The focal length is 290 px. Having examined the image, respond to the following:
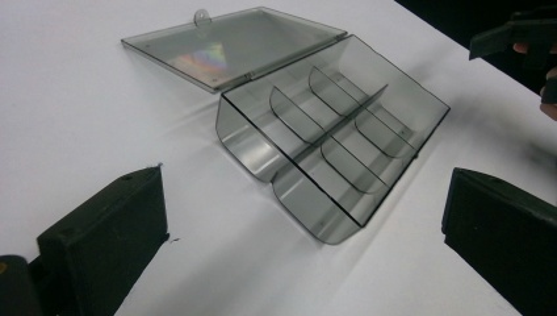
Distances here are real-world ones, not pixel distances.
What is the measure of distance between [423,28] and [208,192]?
1.585 ft

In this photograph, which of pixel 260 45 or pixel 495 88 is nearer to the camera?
pixel 260 45

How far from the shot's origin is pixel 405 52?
16.29 inches

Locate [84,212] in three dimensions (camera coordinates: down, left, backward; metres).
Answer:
(0.012, 0.042, -0.062)

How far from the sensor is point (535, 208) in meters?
0.064

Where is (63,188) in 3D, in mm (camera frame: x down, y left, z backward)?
(18, 129, -170)

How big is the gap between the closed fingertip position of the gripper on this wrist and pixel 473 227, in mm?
58

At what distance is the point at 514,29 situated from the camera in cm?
28.7

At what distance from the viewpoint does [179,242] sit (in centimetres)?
17.2

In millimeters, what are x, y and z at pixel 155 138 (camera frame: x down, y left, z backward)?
(-14, 90, -208)

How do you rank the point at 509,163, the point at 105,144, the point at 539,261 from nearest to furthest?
the point at 539,261 < the point at 105,144 < the point at 509,163

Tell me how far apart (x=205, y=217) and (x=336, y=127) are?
13.0 cm

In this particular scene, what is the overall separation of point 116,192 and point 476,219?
0.093 m

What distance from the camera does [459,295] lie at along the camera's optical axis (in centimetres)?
21.1

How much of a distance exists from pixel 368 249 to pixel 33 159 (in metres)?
0.230

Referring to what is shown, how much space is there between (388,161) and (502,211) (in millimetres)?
206

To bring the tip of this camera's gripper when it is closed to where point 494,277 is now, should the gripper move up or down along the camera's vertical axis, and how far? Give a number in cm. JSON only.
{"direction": "down", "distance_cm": 2.2}

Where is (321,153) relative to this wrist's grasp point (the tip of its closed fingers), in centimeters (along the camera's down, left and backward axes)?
(-1.2, -2.7, -13.4)

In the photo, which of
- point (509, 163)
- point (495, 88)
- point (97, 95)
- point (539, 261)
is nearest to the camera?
point (539, 261)

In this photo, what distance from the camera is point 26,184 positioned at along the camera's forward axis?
0.165m

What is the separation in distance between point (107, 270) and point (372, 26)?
464 millimetres

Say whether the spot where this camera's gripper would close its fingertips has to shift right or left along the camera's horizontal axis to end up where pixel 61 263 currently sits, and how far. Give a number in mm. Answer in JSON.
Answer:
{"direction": "left", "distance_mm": 50}

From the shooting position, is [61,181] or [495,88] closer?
[61,181]

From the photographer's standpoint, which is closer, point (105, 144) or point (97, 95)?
point (105, 144)

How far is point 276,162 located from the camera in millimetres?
185

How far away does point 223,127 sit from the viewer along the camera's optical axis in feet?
0.673

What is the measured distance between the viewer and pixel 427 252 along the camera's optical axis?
224 millimetres
